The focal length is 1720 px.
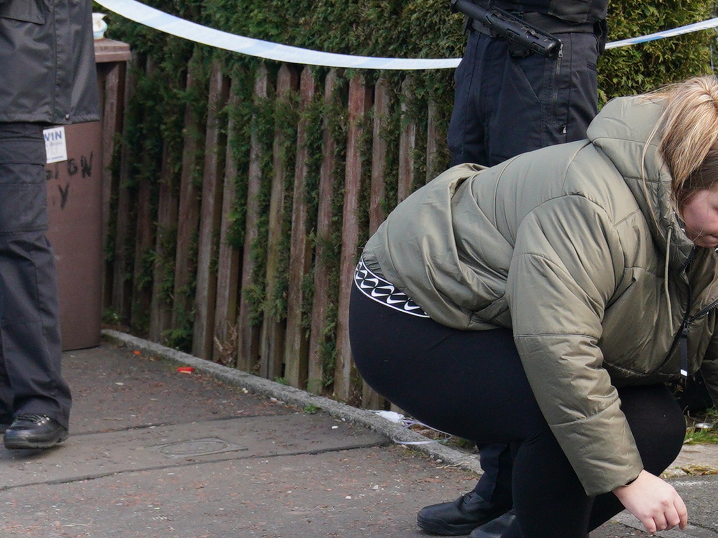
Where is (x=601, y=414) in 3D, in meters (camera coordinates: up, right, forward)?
(-0.28, 0.47, 3.34)

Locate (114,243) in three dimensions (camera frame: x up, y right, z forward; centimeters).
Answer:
(11, -107, 766)

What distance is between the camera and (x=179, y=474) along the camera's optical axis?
5.41m

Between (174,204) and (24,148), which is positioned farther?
(174,204)

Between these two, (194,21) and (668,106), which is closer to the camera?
(668,106)

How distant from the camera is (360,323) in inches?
151

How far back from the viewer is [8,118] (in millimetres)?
5460

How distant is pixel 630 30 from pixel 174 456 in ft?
6.51

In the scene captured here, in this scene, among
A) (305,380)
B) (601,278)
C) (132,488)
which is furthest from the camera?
(305,380)

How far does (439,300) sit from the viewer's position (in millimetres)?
3664

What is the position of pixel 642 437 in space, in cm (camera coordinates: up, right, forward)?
(-36, 60, 366)

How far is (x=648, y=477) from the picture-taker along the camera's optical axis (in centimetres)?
338

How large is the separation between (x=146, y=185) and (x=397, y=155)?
185 centimetres

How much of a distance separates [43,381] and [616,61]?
2073 millimetres

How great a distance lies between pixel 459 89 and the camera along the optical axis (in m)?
4.69

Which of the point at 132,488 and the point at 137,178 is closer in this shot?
the point at 132,488

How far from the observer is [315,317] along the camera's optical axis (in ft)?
20.4

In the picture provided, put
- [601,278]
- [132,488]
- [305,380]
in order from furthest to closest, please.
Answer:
[305,380]
[132,488]
[601,278]

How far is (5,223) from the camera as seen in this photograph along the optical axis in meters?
5.54

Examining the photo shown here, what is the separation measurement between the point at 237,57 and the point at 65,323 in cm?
132

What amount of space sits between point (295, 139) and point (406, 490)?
5.57 feet

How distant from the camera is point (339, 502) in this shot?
5079 mm

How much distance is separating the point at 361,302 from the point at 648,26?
5.85 feet
